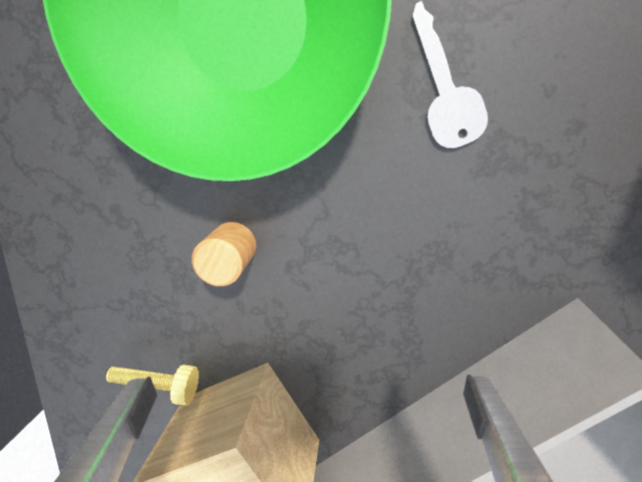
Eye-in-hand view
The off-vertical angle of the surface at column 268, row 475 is 0°.
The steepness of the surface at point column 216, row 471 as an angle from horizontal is 0°.
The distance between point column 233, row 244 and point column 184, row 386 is 85 millimetres.
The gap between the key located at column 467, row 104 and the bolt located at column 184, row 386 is 161 millimetres.
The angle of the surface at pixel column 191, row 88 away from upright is 50°.
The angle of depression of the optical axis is 70°.
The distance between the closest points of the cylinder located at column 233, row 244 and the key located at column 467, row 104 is 90 millimetres.
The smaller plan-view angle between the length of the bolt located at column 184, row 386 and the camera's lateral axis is 5°.
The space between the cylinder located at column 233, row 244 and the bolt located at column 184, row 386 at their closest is 60 millimetres.
